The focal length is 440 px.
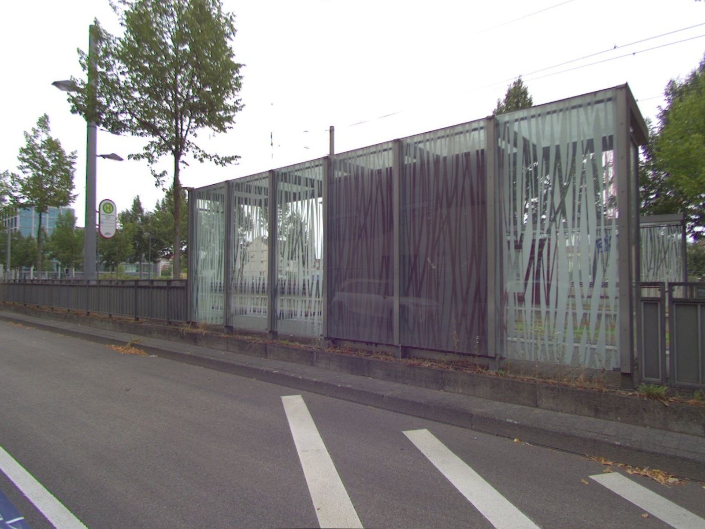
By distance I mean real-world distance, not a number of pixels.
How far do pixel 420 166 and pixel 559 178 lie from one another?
1.65 metres

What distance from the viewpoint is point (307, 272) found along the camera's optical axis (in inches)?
253

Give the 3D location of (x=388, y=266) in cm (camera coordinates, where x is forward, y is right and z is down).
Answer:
(580, 47, 3)

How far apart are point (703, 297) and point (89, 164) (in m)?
14.4

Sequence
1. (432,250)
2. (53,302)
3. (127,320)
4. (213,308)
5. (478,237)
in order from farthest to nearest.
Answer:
(53,302)
(127,320)
(213,308)
(432,250)
(478,237)

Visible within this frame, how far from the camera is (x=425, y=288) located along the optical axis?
547cm

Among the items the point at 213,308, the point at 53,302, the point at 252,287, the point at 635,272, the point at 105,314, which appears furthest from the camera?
the point at 53,302

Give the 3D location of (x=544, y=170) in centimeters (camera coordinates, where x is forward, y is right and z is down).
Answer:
(443, 189, -89)

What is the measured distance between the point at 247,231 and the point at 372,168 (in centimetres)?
256

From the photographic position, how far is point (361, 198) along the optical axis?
6.06 m

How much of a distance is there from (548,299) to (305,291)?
348cm

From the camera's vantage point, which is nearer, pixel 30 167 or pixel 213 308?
pixel 213 308

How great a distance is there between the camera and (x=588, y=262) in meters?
4.25

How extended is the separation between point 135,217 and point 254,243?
56968 mm

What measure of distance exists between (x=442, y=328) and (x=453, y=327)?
127 mm

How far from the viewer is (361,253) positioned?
6.03 m

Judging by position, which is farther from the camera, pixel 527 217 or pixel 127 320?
pixel 127 320

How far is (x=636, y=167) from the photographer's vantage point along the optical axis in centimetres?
406

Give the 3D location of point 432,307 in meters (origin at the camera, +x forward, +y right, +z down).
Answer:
(5.35, 0.96, 0.51)

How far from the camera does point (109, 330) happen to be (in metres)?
10.2

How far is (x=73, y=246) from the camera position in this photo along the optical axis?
140ft

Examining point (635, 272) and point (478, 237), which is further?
point (478, 237)

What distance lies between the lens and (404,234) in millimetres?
5600
